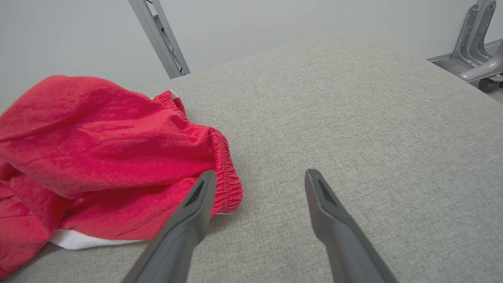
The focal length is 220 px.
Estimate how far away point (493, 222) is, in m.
0.140
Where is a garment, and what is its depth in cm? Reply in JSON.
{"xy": [98, 152], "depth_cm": 14.5}
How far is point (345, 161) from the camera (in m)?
0.194
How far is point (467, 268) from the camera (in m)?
0.125
